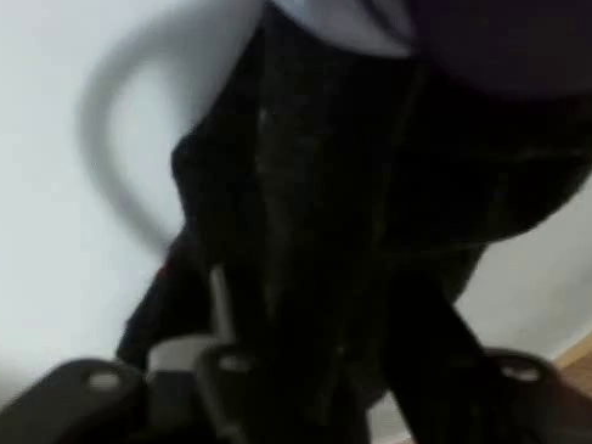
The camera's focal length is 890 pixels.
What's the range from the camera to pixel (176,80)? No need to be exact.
20 centimetres.

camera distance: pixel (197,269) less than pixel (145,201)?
Yes.

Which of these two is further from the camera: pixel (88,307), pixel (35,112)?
Pixel (88,307).

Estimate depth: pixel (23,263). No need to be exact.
21 centimetres.

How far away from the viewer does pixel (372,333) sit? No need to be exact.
16 centimetres.

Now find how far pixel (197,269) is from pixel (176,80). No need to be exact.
5 centimetres.

